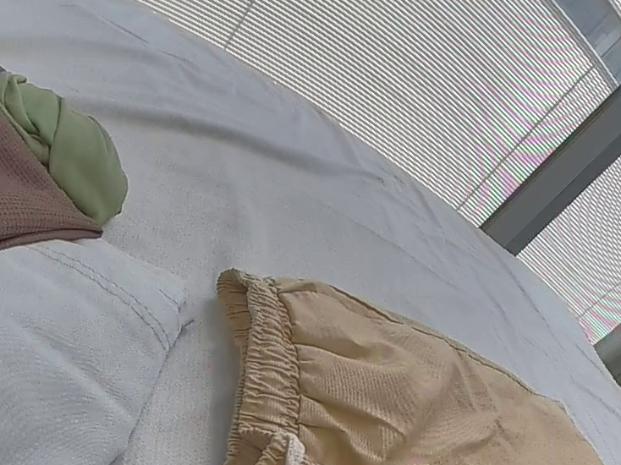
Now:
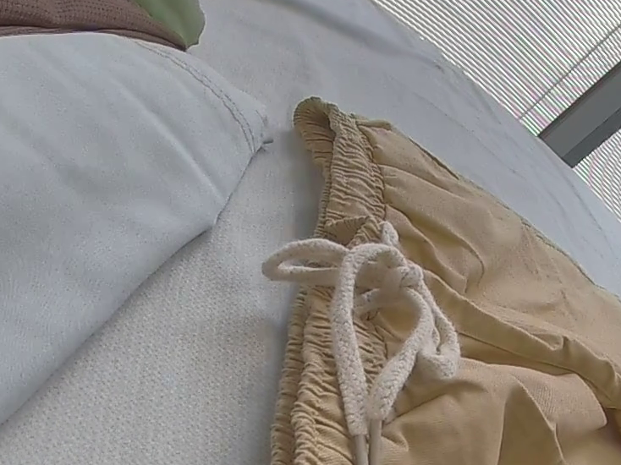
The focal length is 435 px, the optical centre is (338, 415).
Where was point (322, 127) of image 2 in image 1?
[242, 301]
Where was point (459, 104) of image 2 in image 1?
[398, 218]
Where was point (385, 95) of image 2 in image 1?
[318, 230]
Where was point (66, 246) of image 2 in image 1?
out of view
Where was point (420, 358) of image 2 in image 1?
out of view
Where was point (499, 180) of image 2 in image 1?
[436, 301]
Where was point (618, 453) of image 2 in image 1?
out of view
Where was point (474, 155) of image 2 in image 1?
[410, 278]
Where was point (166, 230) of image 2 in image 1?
out of view
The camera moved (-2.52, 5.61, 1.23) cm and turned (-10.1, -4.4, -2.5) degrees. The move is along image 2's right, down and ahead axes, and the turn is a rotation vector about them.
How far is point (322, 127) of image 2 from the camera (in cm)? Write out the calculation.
Match in image 1: (242, 301)
Lens distortion: too large to triangulate
Depth ≈ 23.1 cm
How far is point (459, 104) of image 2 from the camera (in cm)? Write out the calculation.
Match in image 1: (398, 218)
Lens distortion: too large to triangulate
Depth ≈ 53.9 cm
